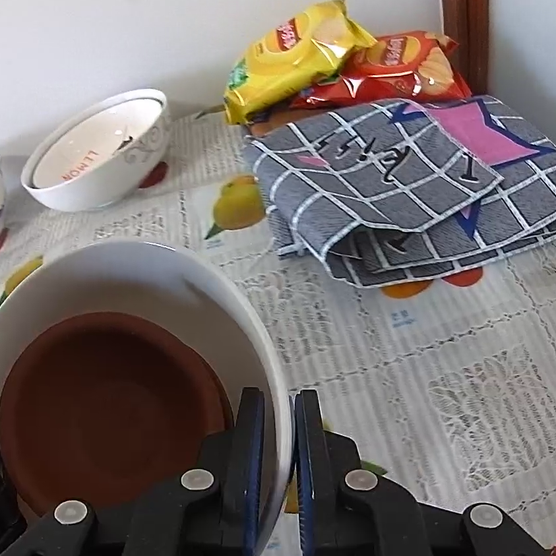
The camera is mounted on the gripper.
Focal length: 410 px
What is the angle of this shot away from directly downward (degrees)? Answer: around 39 deg
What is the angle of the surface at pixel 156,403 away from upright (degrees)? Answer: around 66 deg
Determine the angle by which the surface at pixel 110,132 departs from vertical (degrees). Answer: around 39 deg
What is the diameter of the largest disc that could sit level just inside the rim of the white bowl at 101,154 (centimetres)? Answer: around 19 cm
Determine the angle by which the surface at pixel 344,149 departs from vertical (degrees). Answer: around 71 deg
